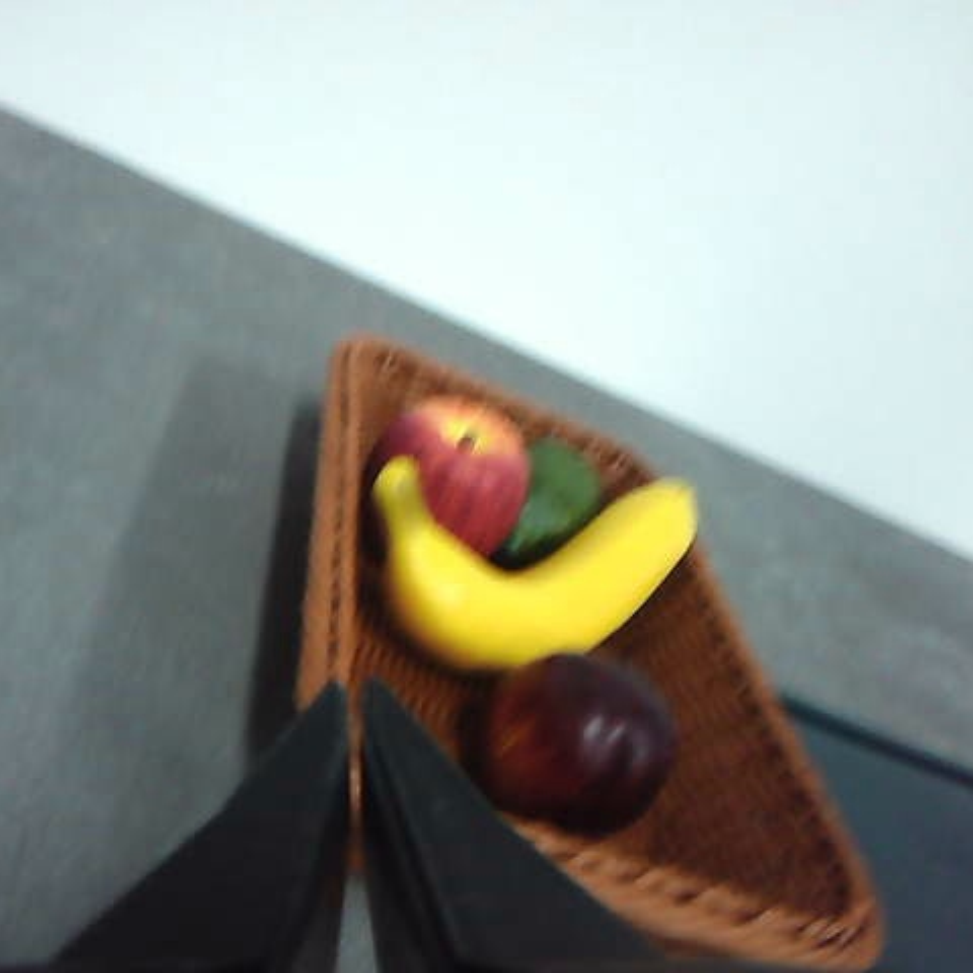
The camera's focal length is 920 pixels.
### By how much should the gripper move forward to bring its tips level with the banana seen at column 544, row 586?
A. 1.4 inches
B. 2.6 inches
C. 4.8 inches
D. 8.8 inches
D

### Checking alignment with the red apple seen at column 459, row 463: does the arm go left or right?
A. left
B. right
B

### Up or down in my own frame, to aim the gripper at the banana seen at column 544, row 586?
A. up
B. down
B

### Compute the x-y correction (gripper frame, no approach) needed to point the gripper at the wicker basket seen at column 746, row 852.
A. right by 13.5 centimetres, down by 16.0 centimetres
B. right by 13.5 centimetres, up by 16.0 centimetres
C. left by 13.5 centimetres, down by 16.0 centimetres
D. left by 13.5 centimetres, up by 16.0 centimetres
A

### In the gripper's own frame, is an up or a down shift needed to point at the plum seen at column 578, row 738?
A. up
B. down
B

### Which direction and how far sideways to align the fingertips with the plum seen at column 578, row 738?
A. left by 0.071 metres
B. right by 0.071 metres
B

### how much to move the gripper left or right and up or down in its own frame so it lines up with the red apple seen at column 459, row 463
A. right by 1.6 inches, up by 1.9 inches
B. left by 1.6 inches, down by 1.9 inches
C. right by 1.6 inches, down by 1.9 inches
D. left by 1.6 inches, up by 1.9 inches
C

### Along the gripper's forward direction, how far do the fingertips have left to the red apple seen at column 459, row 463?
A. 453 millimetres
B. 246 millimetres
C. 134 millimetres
B

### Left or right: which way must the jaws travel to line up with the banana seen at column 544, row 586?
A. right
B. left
A

